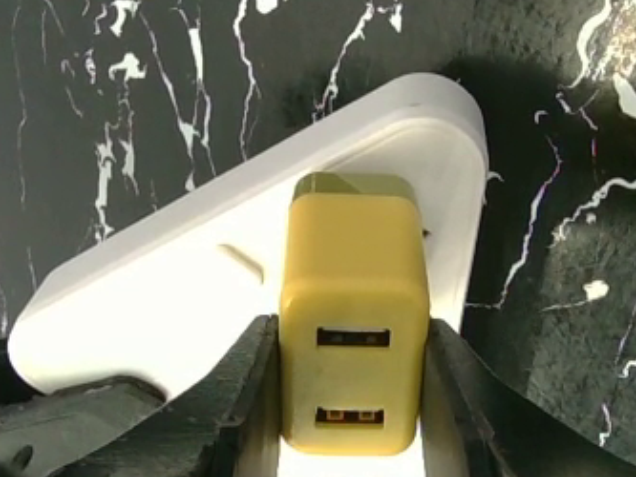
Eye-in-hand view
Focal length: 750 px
**Question:** Planning a pinch grasp on the yellow plug at [356, 289]: how wide is it?
1: 1.2 centimeters 2: 2.5 centimeters 3: 5.1 centimeters
**Answer:** 2

**Question:** Let me know the length of the yellow plug at [356, 289].
1: 41.4 centimeters 2: 5.6 centimeters 3: 10.9 centimeters 4: 21.2 centimeters
**Answer:** 2

**Question:** Depth estimate for the yellow plug at [356, 289], please.
1: 22.2 centimeters 2: 12.5 centimeters
**Answer:** 2

